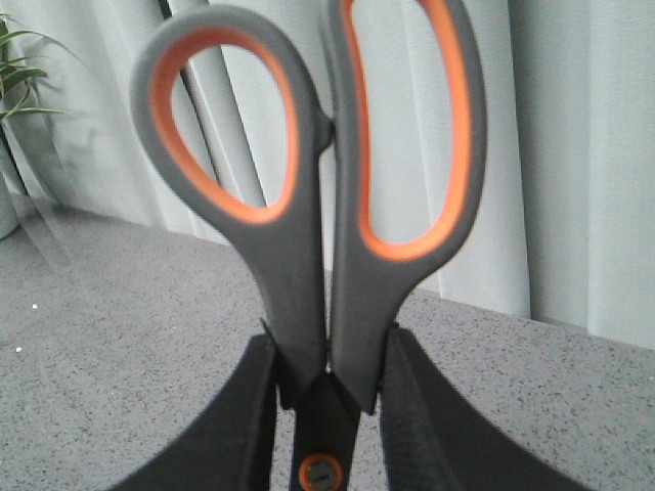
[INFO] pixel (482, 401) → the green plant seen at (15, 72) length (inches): 28.1
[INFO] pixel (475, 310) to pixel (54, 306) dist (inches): 17.6
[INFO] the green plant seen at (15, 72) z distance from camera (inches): 26.9
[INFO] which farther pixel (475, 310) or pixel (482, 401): pixel (475, 310)
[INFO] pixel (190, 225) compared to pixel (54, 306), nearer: pixel (54, 306)
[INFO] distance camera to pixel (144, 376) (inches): 16.4
